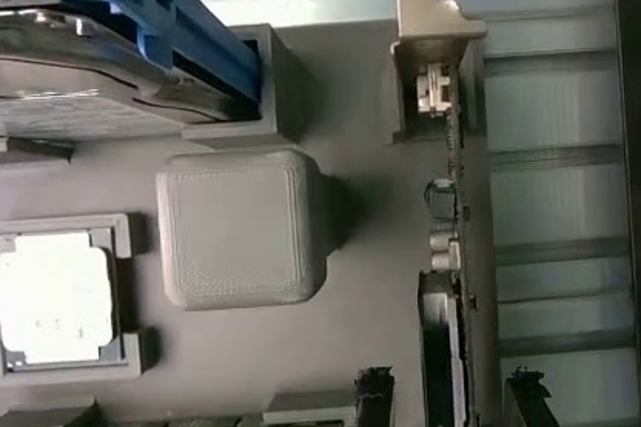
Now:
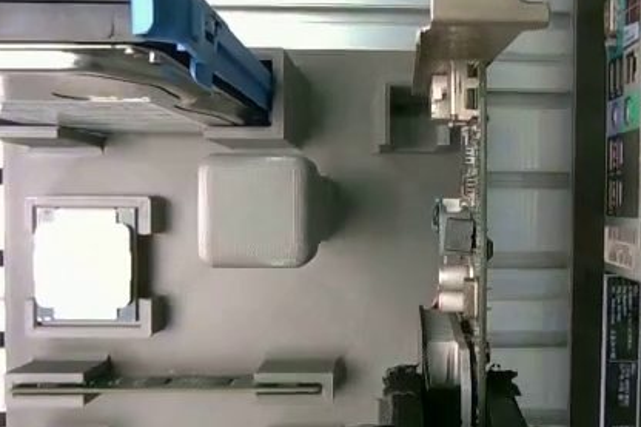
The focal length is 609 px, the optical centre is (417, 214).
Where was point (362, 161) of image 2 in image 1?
[374, 154]
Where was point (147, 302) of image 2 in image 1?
[133, 337]
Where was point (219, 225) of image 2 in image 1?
[194, 255]
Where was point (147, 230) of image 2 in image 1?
[126, 252]
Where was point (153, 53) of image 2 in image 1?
[78, 20]
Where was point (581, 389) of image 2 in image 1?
out of view
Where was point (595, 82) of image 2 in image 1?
out of view
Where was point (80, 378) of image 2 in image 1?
out of view
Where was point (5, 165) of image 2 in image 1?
out of view
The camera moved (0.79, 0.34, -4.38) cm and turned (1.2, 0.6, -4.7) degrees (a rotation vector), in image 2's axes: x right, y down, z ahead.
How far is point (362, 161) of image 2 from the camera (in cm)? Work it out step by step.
Match in image 1: (374, 154)
Lens distortion: small
With the camera's turn undone = (374, 154) rotated by (-1.2, -0.6, 4.7) degrees = (372, 163)
Parallax in x = 372 − 362 = 10 px
Pixels from centre = 372 − 417 = -45 px
Depth = (focal length × move right − pixels from centre × move ahead) / parallax = (609 × 0.79 − (-45) × (-4.38)) / 10 = (481.11 − 197.1) / 10 = 284.01 / 10 = 28.4 cm
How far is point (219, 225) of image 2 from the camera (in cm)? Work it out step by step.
Match in image 1: (194, 255)
Lens distortion: small
With the camera's turn undone = (194, 255) rotated by (-1.2, -0.6, 4.7) degrees = (183, 249)
Parallax in x = 183 − 219 = -36 px
Pixels from centre = 183 − 417 = -234 px
Depth = (focal length × move right − pixels from centre × move ahead) / parallax = (609 × 0.79 − (-234) × (-4.38)) / (-36) = (481.11 − 1024.92) / (-36) = -543.81 / (-36) = 15.1 cm
